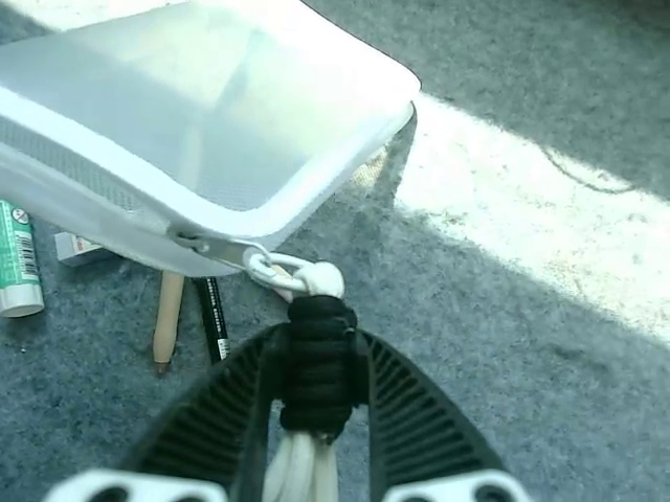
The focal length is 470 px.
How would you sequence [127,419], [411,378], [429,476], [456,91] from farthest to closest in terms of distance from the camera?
[456,91] → [127,419] → [411,378] → [429,476]

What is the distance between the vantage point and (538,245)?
276mm

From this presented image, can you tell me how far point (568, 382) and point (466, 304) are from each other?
6.7 cm

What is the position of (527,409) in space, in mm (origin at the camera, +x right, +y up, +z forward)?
(95, -83, 250)

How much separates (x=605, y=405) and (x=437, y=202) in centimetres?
14.3

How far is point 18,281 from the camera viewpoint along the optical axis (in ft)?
0.791

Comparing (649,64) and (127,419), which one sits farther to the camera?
(649,64)

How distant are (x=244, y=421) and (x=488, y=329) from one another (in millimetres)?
196

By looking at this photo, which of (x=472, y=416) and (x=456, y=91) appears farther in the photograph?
(x=456, y=91)

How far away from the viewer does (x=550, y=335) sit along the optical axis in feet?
0.858

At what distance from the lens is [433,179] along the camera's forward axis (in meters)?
0.285

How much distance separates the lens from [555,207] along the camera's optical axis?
0.283m

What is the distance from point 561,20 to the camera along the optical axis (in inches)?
12.78

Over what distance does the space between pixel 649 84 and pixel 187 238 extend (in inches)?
12.60

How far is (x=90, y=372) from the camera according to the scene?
246 mm

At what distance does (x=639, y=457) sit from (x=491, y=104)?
0.716 ft

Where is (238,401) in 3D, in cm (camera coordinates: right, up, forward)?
(-2.2, -3.1, 9.7)

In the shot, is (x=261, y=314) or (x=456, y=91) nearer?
(x=261, y=314)

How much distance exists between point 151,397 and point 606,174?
292 mm

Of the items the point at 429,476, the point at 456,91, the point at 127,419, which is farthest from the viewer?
the point at 456,91

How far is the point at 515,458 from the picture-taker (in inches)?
9.56

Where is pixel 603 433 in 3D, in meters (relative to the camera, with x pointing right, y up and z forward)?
(0.134, -0.095, 0.248)

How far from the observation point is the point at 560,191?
0.940 feet
